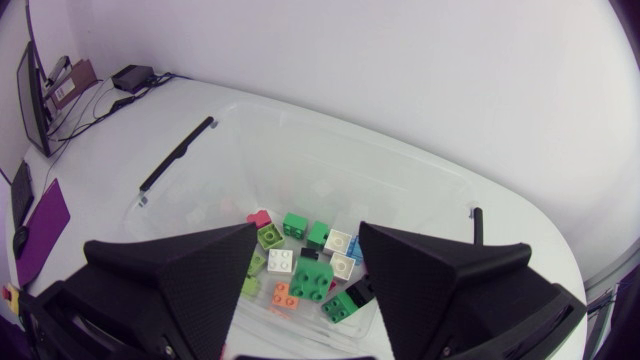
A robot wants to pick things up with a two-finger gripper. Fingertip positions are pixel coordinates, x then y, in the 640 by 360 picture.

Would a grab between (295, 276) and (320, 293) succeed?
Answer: No

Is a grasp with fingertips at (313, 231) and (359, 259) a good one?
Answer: No

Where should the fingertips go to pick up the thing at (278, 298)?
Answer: [[284, 269], [332, 301]]

